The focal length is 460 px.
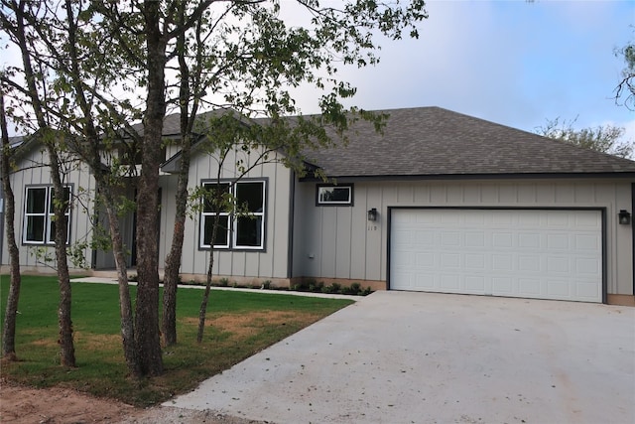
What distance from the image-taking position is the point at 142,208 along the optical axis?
4.54 meters

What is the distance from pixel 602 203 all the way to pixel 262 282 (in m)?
8.09

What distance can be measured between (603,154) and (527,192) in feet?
6.90

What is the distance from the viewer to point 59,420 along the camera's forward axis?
3.68 metres

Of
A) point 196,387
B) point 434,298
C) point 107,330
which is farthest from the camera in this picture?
point 434,298

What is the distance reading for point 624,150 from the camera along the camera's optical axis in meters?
25.8

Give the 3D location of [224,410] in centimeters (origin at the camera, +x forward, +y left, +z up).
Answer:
(395, 80, -171)

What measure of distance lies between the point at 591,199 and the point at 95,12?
1003cm

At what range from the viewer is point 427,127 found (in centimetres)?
1407

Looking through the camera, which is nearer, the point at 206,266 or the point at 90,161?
the point at 90,161

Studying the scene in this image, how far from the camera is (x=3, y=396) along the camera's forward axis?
418cm

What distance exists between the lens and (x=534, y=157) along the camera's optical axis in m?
10.9

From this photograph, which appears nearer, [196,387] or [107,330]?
[196,387]

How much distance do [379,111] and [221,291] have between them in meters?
8.73

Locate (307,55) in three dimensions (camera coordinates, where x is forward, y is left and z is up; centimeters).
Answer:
(572, 13, 196)

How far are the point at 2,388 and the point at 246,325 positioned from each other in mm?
3423

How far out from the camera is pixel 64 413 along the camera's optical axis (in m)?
3.80

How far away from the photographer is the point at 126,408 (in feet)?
13.0

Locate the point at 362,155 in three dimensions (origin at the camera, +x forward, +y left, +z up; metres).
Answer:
(12.66, -1.25, 1.56)

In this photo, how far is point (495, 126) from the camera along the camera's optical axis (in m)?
13.4

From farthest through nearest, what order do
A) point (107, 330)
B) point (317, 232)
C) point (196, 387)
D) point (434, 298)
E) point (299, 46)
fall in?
point (317, 232) → point (434, 298) → point (107, 330) → point (299, 46) → point (196, 387)

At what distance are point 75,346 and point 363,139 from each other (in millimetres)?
9971

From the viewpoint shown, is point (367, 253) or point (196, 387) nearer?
point (196, 387)
